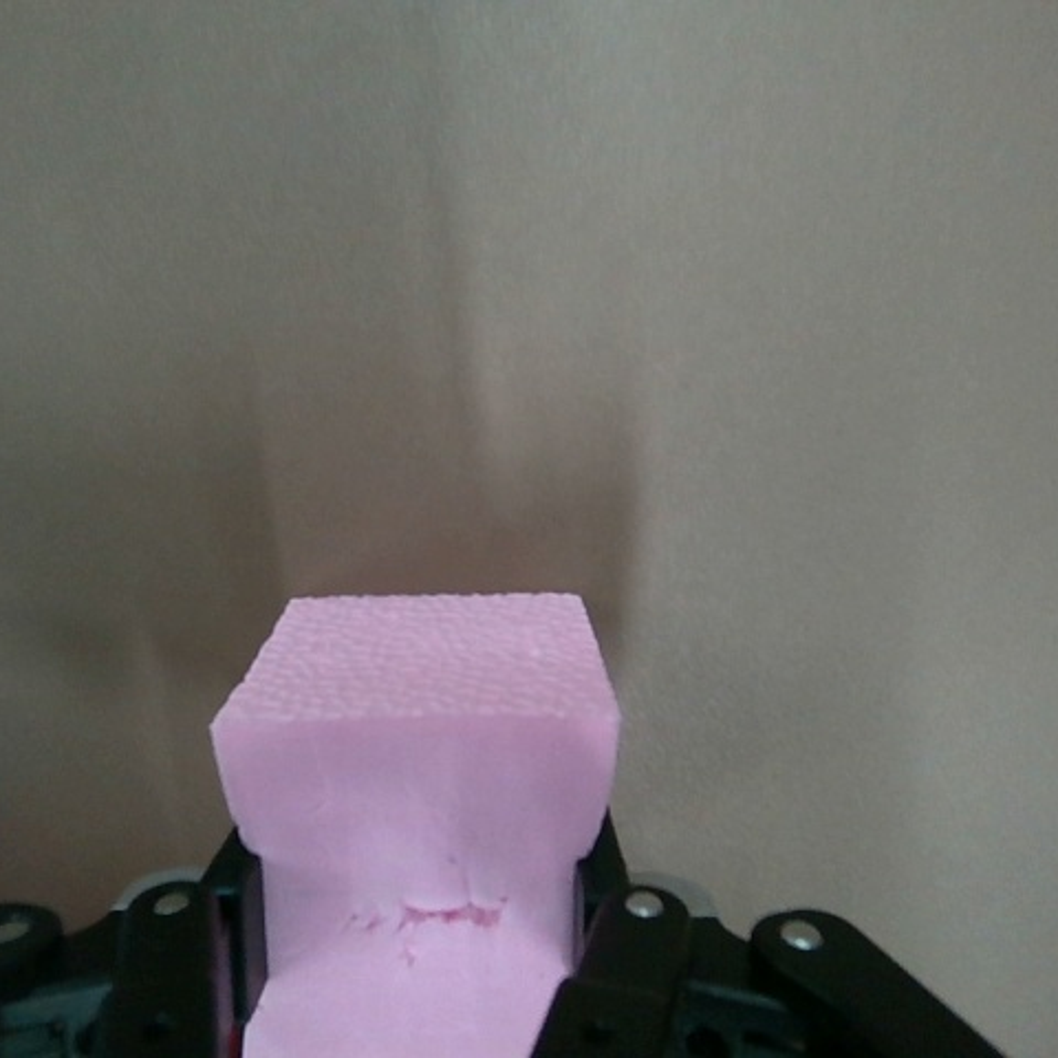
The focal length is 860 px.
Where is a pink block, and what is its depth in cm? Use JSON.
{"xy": [419, 748], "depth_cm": 12.0}
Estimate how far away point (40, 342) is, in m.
0.165
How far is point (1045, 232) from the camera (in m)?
0.165
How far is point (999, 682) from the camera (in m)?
0.185
